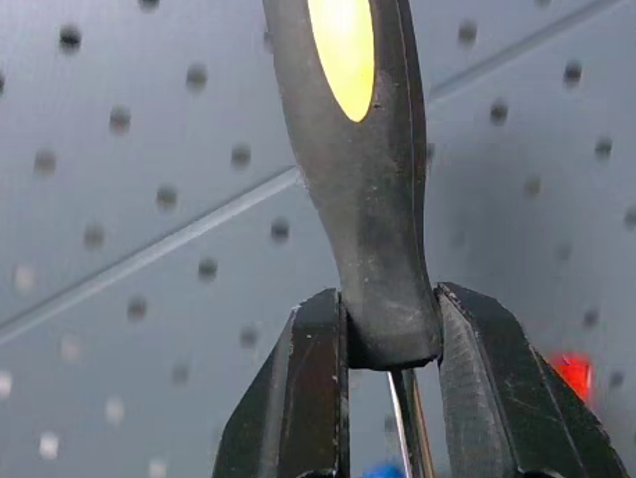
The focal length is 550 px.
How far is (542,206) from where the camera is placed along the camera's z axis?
192mm

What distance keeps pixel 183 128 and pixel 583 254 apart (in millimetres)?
148

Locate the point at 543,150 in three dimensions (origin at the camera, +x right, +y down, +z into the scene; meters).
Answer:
(0.079, -0.031, 0.188)

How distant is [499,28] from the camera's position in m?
0.178

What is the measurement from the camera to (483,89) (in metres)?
0.182

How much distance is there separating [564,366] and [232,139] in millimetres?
149

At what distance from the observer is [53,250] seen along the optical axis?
18.7cm

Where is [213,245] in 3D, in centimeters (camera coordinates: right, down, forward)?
(-3.6, 0.2, 19.0)

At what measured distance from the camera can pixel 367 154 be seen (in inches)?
3.42

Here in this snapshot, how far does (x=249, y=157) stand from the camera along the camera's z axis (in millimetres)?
184

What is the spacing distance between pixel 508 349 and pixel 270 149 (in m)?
0.125

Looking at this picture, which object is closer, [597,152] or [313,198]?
[313,198]

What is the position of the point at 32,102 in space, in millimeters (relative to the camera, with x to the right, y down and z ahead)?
(-90, -43, 175)

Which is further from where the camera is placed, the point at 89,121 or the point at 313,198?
the point at 89,121

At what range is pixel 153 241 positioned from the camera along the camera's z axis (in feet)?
0.617

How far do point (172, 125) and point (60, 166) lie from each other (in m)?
0.039

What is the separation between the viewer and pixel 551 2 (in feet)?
0.582

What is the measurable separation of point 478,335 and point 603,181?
142 millimetres

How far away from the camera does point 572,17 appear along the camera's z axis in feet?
0.586

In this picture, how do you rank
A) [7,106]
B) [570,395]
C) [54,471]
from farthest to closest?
[54,471] → [7,106] → [570,395]

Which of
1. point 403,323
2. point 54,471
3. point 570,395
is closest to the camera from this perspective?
point 570,395

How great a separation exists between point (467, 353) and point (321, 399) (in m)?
0.025

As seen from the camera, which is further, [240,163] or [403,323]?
[240,163]
